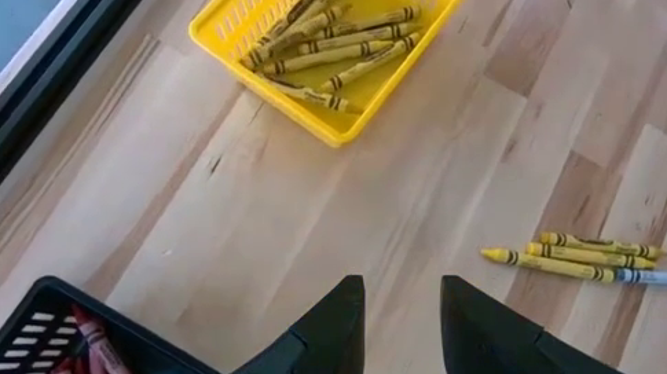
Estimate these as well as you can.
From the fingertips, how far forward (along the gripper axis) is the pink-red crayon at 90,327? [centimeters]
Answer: roughly 11 centimeters
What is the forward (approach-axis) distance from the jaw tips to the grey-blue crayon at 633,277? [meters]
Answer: roughly 0.17 meters
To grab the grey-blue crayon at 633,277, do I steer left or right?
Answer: right
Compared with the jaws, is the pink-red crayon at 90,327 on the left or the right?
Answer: left
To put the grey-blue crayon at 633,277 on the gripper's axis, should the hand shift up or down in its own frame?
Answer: down
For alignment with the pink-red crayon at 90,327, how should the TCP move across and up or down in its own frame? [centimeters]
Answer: left 16 centimeters, down 8 centimeters
